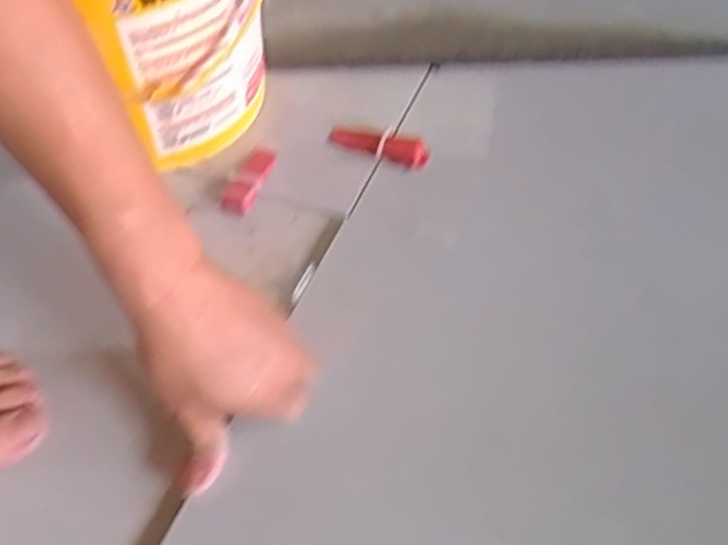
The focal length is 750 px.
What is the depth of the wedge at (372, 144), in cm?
64.4
